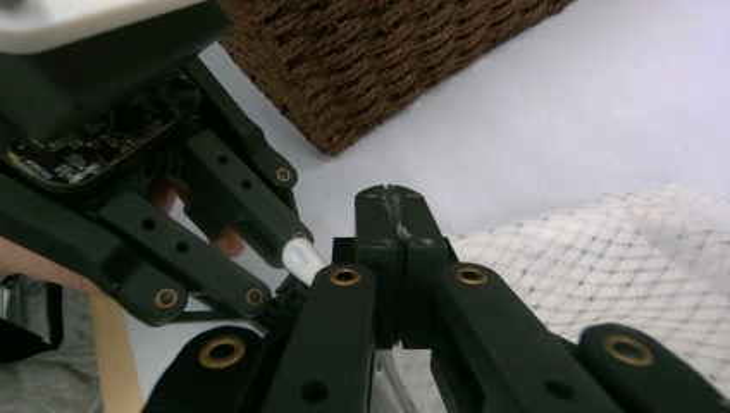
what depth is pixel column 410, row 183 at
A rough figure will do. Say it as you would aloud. two hundred twenty-two millimetres
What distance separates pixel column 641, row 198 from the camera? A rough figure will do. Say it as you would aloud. one hundred sixty-seven millimetres
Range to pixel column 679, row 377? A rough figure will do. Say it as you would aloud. sixty-one millimetres
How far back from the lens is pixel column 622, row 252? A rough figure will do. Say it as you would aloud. one hundred sixty-three millimetres
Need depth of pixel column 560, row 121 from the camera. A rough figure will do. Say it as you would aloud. two hundred sixteen millimetres
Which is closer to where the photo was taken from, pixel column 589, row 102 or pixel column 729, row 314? pixel column 729, row 314
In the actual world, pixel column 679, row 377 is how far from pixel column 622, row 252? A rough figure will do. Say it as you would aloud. one hundred nineteen millimetres
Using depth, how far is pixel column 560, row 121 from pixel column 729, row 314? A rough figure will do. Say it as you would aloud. one hundred nineteen millimetres
